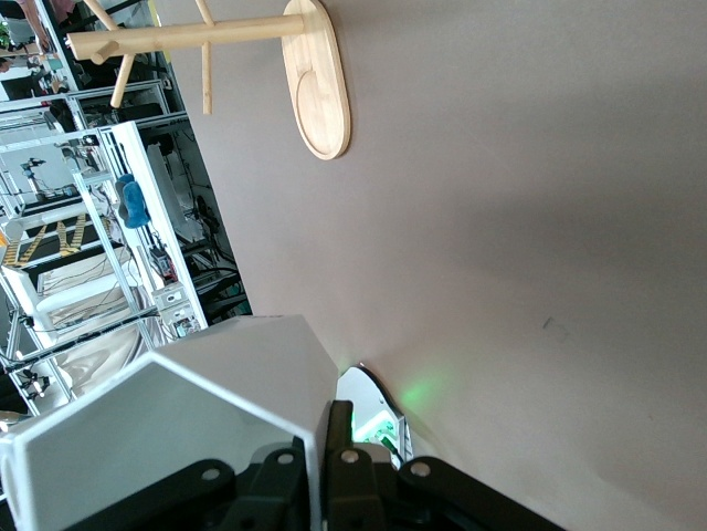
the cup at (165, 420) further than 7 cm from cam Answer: Yes.
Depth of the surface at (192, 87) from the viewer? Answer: 109.7 cm.
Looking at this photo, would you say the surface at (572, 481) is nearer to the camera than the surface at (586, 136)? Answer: No.
